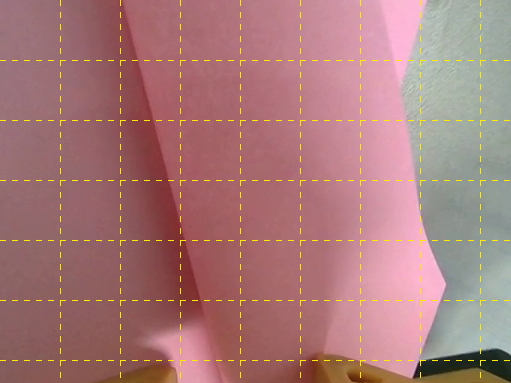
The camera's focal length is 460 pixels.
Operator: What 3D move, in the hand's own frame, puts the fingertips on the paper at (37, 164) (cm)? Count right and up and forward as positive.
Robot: -2.6, 5.1, -1.4
